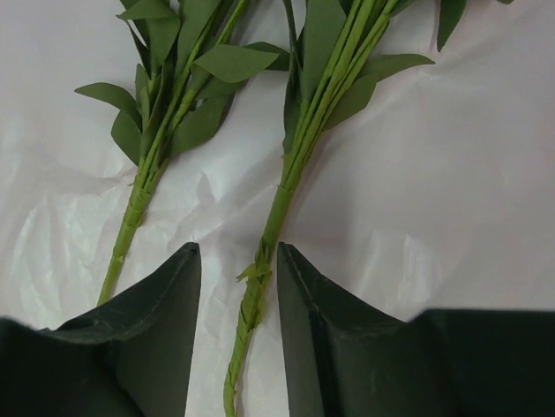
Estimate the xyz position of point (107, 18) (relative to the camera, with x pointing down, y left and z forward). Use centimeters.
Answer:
(-8.7, 7.8, 16.5)

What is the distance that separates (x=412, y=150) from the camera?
6.02 inches

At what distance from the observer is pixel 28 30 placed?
171 millimetres

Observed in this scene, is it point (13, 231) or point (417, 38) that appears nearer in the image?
point (417, 38)

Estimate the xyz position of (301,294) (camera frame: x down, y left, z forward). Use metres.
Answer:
(0.021, -0.006, 0.093)

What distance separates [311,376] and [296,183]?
3.40 inches

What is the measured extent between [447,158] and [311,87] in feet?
0.196

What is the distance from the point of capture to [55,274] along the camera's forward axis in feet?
0.590

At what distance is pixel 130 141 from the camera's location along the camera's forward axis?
158 millimetres

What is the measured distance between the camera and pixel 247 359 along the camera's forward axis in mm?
169

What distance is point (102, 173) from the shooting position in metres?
0.172

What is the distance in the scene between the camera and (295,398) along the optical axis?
10.0 centimetres

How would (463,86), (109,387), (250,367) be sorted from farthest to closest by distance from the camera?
(250,367), (463,86), (109,387)

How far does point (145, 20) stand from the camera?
145 millimetres

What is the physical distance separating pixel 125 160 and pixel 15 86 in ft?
0.233

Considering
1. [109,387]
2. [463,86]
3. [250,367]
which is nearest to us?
[109,387]

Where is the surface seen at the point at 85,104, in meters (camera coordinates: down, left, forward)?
(-0.049, 0.091, 0.170)

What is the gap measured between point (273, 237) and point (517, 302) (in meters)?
0.095

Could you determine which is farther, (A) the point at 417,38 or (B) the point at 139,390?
(A) the point at 417,38

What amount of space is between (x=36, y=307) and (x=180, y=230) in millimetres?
91

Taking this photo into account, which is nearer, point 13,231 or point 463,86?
point 463,86

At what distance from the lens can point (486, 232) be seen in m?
0.152

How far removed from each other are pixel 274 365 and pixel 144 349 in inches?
4.55
